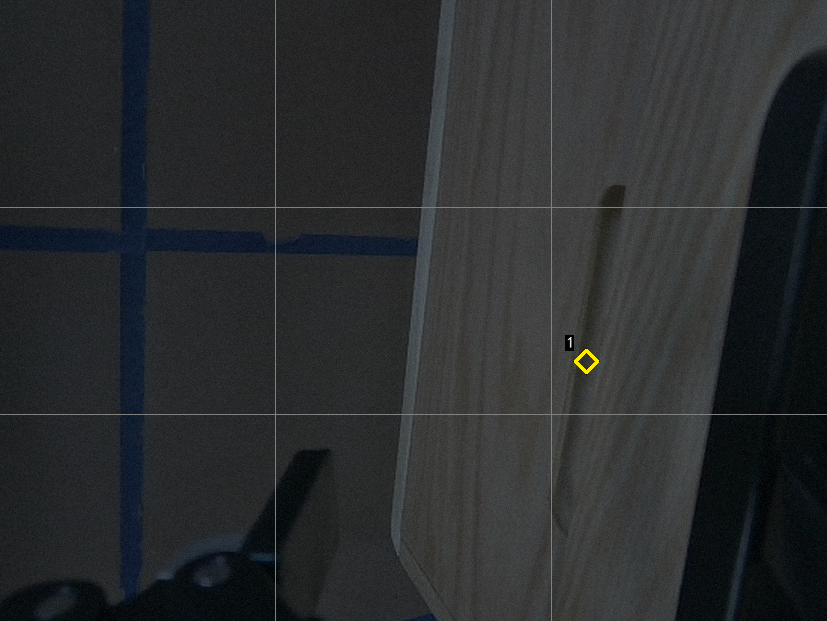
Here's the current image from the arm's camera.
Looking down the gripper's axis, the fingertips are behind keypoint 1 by eight centimetres.
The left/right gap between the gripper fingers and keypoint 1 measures two centimetres right.
